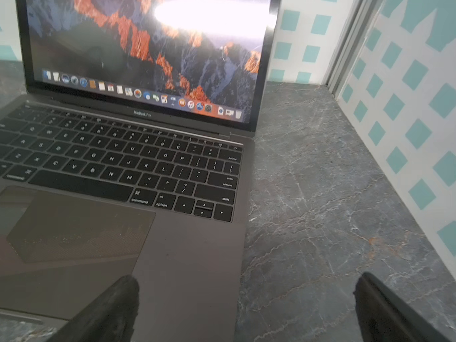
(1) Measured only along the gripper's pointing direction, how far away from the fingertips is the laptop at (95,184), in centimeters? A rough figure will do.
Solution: 13cm.
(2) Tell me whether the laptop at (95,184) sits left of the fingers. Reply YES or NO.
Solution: YES.
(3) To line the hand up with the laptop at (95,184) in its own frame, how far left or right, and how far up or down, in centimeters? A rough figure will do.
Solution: Left 15cm; down 3cm.
